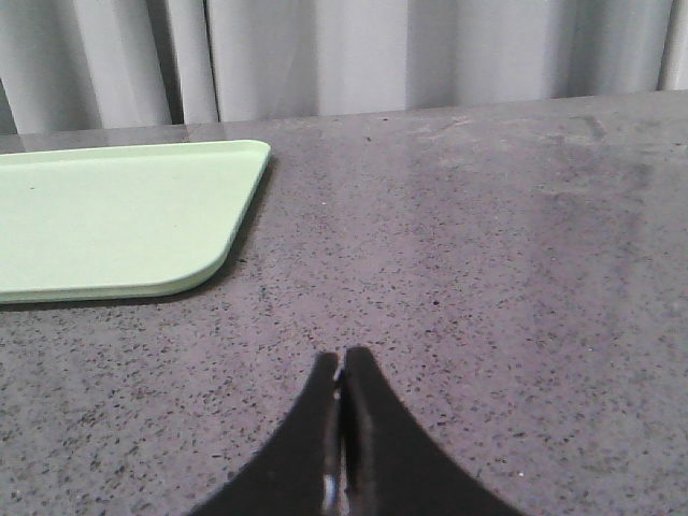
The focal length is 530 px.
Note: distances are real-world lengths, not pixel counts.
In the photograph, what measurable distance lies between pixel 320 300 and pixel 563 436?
0.134 metres

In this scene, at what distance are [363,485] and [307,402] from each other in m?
0.024

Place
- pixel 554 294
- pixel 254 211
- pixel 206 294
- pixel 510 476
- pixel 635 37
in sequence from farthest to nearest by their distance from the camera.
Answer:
1. pixel 635 37
2. pixel 254 211
3. pixel 206 294
4. pixel 554 294
5. pixel 510 476

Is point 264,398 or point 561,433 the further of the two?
point 264,398

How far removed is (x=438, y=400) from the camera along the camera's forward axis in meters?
0.213

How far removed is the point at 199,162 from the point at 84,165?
115 millimetres

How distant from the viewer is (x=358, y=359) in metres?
0.108

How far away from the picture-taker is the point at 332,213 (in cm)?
38.2

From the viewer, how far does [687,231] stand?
32.1 centimetres

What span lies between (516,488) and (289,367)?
0.104 metres

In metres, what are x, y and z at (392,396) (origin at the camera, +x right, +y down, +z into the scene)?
(0.009, 0.026, 0.091)

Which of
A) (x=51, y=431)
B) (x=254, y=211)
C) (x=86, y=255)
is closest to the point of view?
(x=51, y=431)

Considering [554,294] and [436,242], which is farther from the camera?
[436,242]

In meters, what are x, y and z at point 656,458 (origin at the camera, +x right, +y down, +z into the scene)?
(0.108, 0.073, 0.182)

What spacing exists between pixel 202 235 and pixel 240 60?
0.338 m

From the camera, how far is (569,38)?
2.003 ft

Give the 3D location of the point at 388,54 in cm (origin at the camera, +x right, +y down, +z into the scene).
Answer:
(5.5, -22.2, 61.6)

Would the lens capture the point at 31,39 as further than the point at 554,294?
Yes

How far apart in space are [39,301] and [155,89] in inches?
16.55

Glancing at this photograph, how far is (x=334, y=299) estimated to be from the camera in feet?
0.926

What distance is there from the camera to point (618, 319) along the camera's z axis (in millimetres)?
250

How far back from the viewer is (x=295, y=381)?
0.228 meters

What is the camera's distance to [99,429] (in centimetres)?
21.2
